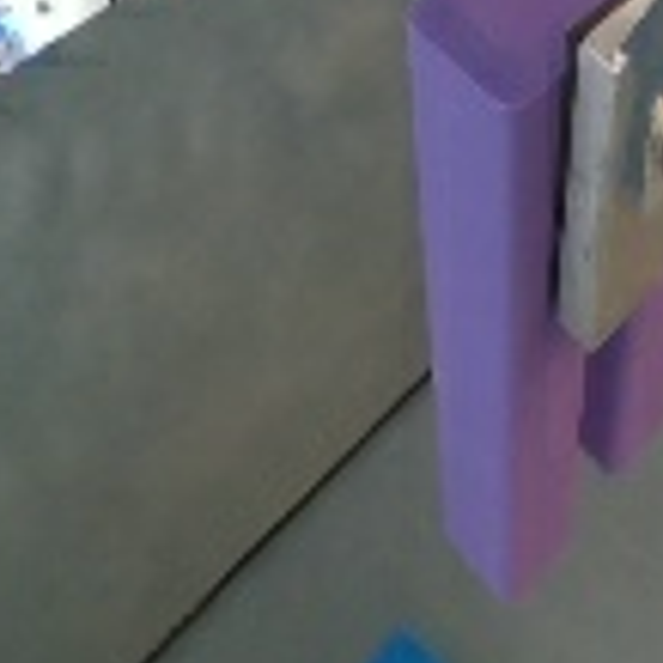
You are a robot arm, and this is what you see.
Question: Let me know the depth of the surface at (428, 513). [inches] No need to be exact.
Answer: 20 in

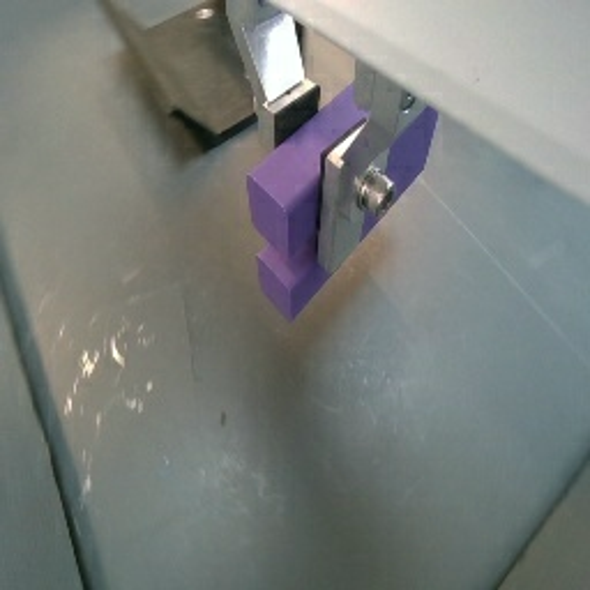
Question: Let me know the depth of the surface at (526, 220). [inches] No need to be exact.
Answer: 9 in

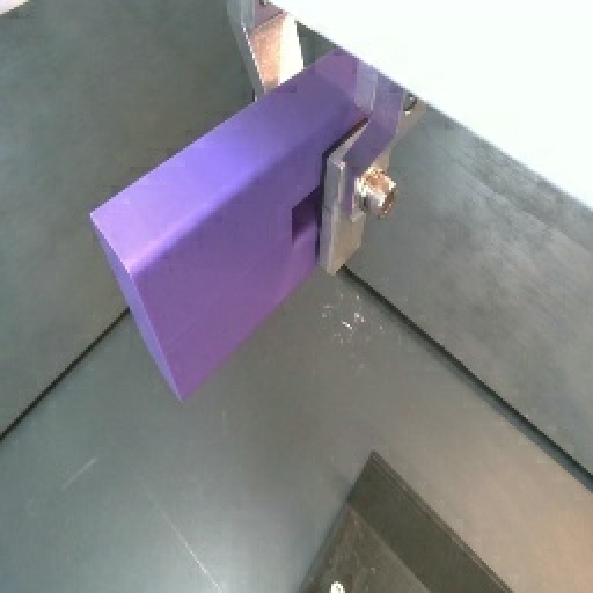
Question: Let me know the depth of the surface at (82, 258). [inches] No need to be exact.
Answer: 13 in

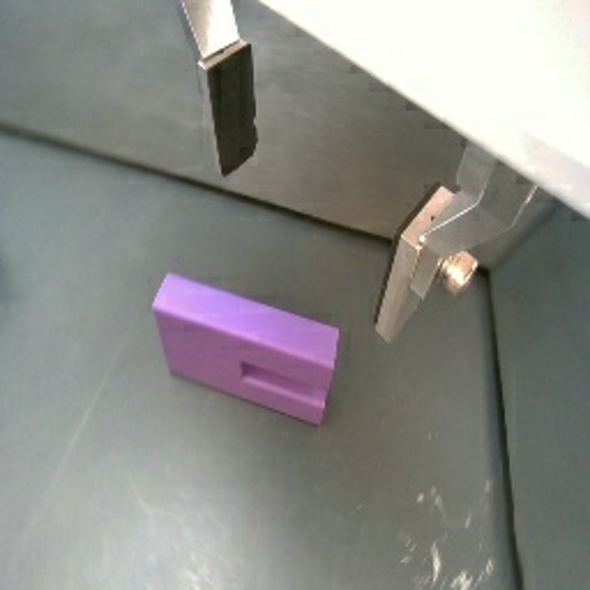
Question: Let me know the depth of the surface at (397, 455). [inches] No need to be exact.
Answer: 9 in

